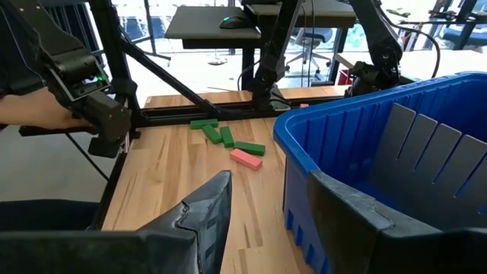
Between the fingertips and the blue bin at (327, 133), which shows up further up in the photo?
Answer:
The blue bin at (327, 133)
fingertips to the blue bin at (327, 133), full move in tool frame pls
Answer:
11.4 centimeters to the right, then 7.5 centimeters down, then 26.9 centimeters forward
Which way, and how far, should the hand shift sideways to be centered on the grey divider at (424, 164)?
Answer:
27.2 centimeters to the right
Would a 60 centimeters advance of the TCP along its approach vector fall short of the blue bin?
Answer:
Nope
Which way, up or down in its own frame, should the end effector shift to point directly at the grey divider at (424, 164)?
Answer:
Down
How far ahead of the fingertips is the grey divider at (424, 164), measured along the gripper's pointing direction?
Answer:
Roughly 25.6 centimeters
